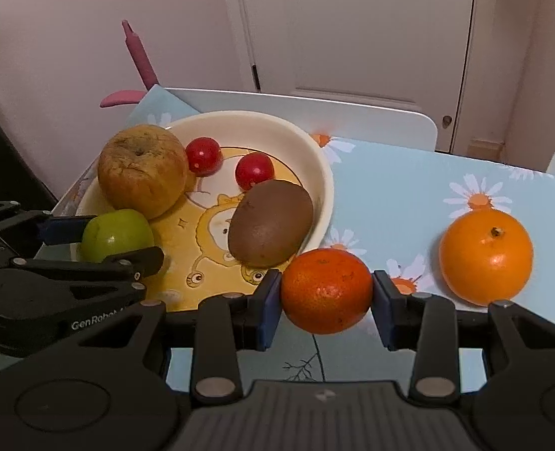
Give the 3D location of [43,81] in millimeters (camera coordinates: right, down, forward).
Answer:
(-506, -285, 637)

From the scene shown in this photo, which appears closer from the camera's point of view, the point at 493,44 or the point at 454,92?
the point at 493,44

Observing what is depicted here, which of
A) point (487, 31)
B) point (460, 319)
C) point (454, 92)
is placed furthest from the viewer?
point (454, 92)

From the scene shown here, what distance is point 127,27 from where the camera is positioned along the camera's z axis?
42.2 centimetres

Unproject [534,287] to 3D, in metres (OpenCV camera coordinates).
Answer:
(0.171, 0.046, 0.208)

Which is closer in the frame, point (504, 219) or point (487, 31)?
point (504, 219)

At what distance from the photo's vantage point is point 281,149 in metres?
0.303

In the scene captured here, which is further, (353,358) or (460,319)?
(353,358)

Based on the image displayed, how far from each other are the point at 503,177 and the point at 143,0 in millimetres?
957

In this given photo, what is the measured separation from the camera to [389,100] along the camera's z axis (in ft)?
4.074

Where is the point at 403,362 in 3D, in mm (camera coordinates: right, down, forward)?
(71, 82, 201)

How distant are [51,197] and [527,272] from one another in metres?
0.618

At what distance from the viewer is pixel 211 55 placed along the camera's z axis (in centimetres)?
118.1

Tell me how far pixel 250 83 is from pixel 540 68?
1.049 m

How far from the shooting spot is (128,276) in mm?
184

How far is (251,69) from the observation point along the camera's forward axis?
4.423 feet

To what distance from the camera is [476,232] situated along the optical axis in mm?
192

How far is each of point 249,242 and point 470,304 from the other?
0.475 ft

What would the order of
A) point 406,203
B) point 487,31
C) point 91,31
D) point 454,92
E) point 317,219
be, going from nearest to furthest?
point 317,219 < point 406,203 < point 91,31 < point 487,31 < point 454,92

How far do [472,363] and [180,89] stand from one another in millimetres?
343

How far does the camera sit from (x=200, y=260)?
0.263m

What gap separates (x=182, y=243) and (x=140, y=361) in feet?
0.697

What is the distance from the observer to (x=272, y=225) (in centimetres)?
22.9
